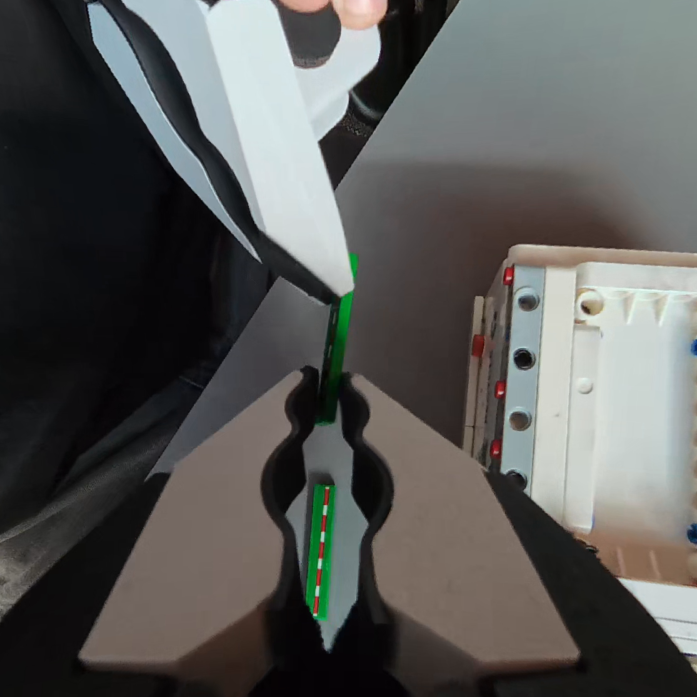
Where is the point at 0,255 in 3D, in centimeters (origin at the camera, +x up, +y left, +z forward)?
(3.4, 14.1, 20.7)

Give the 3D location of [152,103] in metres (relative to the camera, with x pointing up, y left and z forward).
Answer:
(0.065, 0.055, 0.151)

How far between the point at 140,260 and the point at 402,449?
9.08 inches

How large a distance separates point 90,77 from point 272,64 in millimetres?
181

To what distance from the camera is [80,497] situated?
1.022 ft

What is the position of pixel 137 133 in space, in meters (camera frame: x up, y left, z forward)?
(0.107, 0.112, 0.281)

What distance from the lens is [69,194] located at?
23.8 centimetres

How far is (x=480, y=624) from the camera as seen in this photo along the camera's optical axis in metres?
0.063

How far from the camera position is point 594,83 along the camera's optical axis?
8.74 inches

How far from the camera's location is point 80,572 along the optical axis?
0.070 m

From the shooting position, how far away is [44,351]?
226 mm

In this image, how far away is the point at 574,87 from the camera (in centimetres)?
22.2

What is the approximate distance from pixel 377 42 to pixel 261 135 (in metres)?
0.048

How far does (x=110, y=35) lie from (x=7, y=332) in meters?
0.126

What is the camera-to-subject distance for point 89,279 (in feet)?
0.812

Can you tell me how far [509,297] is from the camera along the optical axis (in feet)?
0.473
